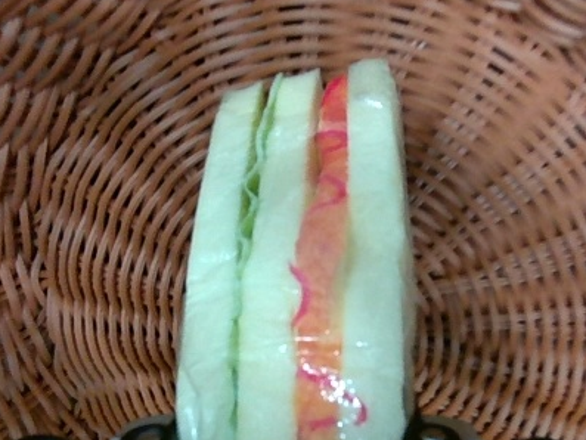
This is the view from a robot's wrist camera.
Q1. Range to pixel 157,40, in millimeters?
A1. Maybe 179 mm.

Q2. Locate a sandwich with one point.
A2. 300,313

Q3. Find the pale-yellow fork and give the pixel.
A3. I can't tell, because I don't see any pale-yellow fork.

